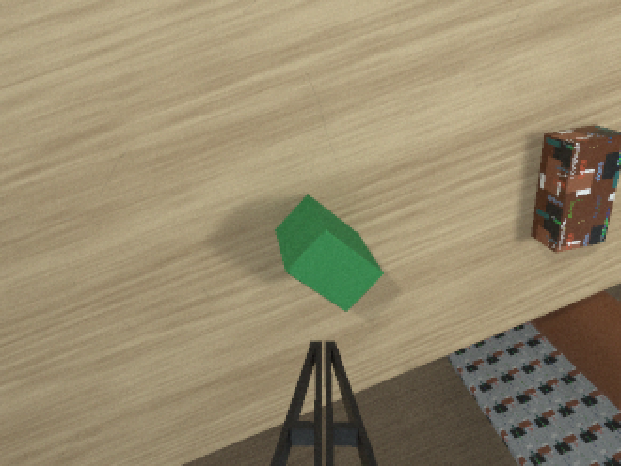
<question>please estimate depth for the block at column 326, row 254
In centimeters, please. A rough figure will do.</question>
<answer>Depth: 22cm.</answer>
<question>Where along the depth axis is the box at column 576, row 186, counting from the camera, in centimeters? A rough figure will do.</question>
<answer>Roughly 26cm.</answer>
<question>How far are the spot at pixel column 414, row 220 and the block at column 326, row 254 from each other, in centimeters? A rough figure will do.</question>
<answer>Best guess: 9cm.</answer>
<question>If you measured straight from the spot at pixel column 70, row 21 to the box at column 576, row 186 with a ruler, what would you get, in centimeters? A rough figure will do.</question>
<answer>roughly 31cm</answer>
